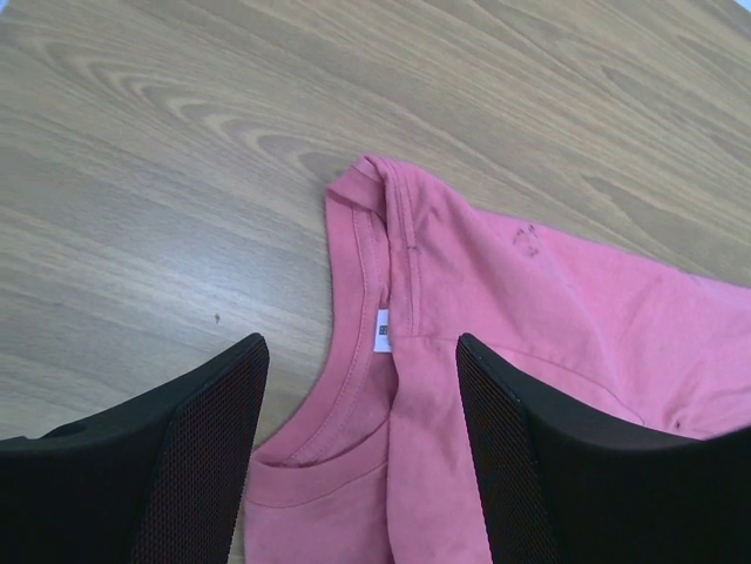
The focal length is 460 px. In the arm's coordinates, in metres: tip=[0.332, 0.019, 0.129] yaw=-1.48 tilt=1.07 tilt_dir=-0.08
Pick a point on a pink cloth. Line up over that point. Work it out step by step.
Pink cloth: pixel (364, 481)
Where the gripper would land: (307, 348)
Offset right in the image ≈ 0.033 m
Offset up in the image ≈ -0.075 m
Image right, in the arm's axes = (cos(yaw), sin(yaw)) = (cos(-1.48), sin(-1.48)) = (0.091, -0.996)
Image up, in the arm's axes = (-sin(yaw), cos(yaw)) = (0.996, 0.091)
Move = offset right × image right + offset up × image up = 0.033 × (0.091, -0.996) + (-0.075) × (0.996, 0.091) = (-0.072, -0.040) m
Goal = tip + move = (0.332, 0.019) + (-0.072, -0.040) = (0.260, -0.021) m
Length of the move = √((-0.072)² + (-0.040)²) = 0.082 m
Lined up to begin with (within 0.02 m)? 0.082 ≥ 0.02, so no
